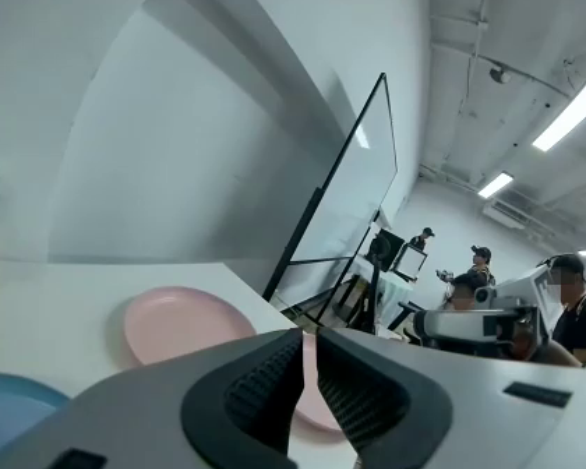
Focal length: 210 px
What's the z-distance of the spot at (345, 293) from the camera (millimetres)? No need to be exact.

That's 2844 mm.

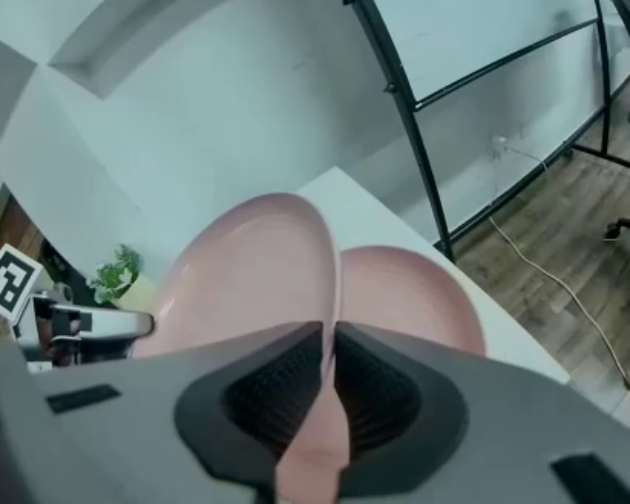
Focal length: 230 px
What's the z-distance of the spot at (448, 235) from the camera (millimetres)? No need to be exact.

That's 642 mm.

